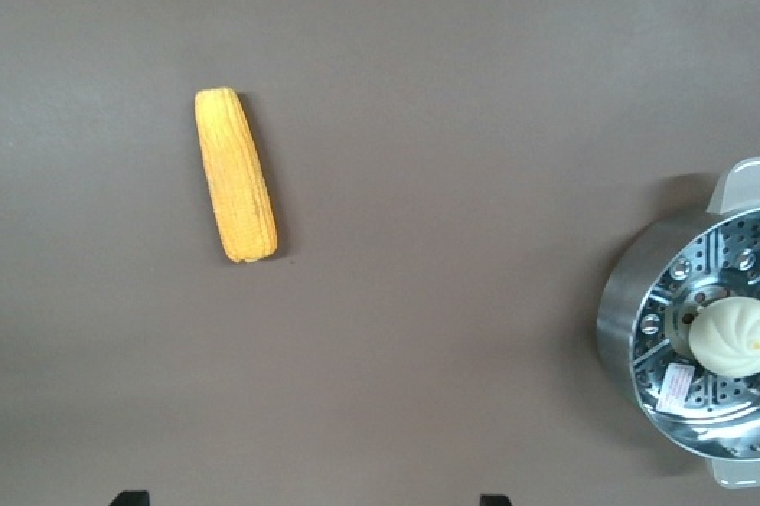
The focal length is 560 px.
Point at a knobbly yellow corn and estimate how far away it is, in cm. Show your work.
Location: (240, 195)
Opposite edges: (212, 90), (255, 260)
Size in pixels = sqrt((255 - 212)**2 + (260 - 90)**2) = 175 px
True size ~ 15.4 cm
Depth = focal length * true size / size in pixels = 560 * 15.4 / 175 = 49.3 cm
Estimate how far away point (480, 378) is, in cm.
58.1
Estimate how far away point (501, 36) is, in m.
0.496
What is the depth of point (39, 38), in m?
0.501
